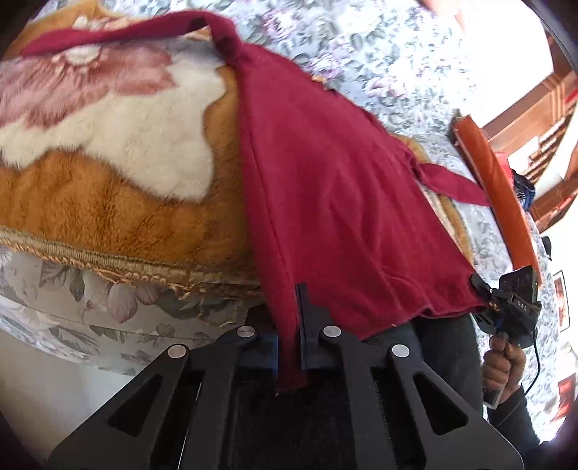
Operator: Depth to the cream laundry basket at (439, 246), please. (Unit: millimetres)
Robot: not in this picture
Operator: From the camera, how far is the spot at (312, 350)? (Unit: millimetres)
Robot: about 70 millimetres
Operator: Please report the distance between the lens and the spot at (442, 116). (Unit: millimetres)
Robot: about 529 millimetres
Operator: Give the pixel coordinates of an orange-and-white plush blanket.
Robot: (108, 188)
